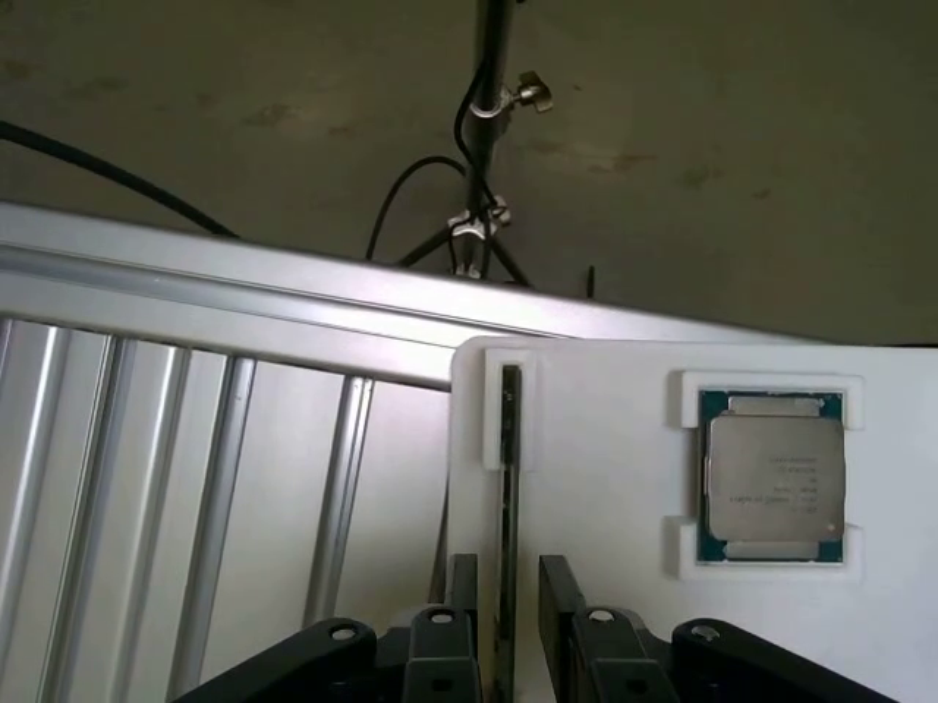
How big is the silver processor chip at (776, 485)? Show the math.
True span ≈ 4.2 cm
Endpoints: (705, 485), (844, 485)
Span in pixels = 844 - 705 = 139 px
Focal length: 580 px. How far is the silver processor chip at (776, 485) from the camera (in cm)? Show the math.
Distance from the camera = focal length × true span / span in pixels = 580 × 4.2 / 139 = 17.5 cm
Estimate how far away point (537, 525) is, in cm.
18.4
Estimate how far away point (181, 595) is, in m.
0.186
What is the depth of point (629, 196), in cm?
108.1
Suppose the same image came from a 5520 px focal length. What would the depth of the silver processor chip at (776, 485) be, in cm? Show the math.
Distance from the camera = focal length × true span / span in pixels = 5520 × 4.2 / 139 = 166.8 cm
